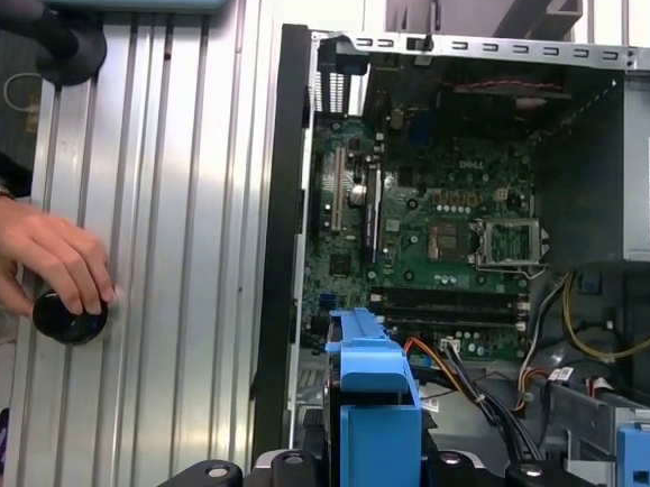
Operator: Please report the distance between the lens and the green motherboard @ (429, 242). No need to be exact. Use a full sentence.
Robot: Along the camera's viewing axis, the green motherboard @ (429, 242) is 46 centimeters out.
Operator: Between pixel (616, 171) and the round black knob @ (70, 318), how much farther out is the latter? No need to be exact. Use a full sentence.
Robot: The depth of the round black knob @ (70, 318) exceeds that of pixel (616, 171) by 9 centimeters.
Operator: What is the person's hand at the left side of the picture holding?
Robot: It is holding a round black object.
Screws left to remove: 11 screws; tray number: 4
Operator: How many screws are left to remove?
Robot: 11 screws
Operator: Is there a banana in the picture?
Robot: No, there isn't.
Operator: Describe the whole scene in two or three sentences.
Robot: An open desktop computer case with a green circuit board inside lies beside a slatted silver metal surface. A person's hand rests on a round black object at the left, and a blue and black gripper reaches in from the bottom. Coloured cables run through the lower right part of the case.
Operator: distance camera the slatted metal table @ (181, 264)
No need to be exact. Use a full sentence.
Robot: The depth of the slatted metal table @ (181, 264) is 48 centimeters.
